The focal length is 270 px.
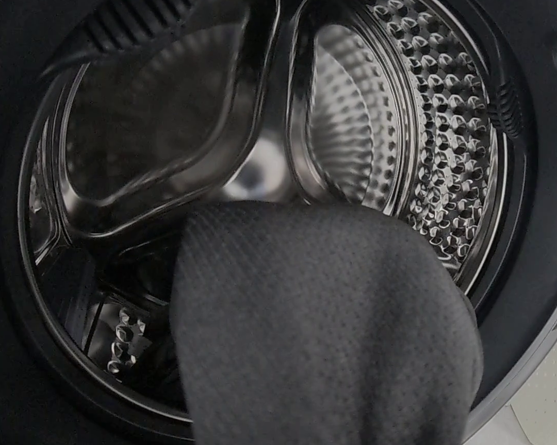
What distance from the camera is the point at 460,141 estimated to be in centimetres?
29.6

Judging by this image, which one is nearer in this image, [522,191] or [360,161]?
[522,191]

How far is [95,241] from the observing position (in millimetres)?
308

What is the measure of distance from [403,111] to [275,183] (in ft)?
0.771

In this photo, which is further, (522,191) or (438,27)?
(438,27)

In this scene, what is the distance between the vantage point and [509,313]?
0.154 m

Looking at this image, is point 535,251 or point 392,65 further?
point 392,65

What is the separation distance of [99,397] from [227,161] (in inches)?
9.64

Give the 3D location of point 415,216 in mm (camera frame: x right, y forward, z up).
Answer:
(220, 395, 11)

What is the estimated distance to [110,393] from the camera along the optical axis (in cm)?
12.6

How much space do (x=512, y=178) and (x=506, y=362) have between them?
0.466 ft

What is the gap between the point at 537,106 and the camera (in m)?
0.097

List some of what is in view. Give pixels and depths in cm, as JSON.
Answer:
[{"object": "drum", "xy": [404, 106], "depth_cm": 35.9}]

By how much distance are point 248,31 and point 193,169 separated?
170 mm

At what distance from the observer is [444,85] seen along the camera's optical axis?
275 mm

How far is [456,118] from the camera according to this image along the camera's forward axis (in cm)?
28.7

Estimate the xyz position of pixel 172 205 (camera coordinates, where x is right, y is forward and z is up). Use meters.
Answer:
(-0.125, 0.310, 0.020)

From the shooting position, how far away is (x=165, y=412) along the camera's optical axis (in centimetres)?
15.8
